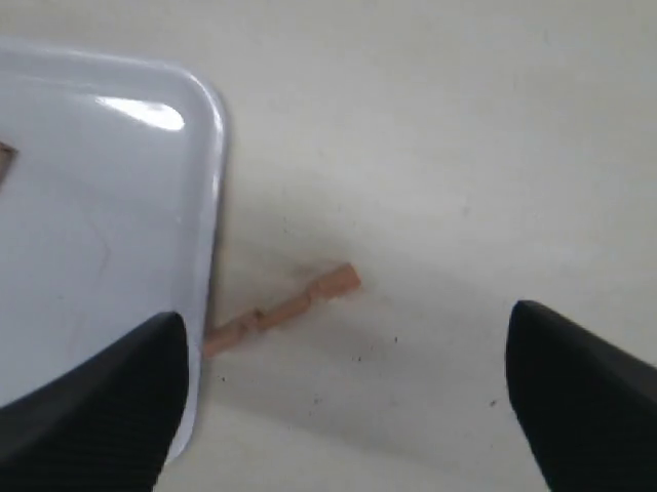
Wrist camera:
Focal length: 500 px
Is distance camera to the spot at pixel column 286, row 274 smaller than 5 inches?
No.

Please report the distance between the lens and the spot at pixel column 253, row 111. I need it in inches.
9.4 inches.

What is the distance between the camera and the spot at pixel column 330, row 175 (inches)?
9.5 inches.

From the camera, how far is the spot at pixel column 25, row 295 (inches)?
9.2 inches.

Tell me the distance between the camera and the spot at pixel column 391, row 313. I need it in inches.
9.6 inches.

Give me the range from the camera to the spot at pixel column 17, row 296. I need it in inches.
9.1 inches.

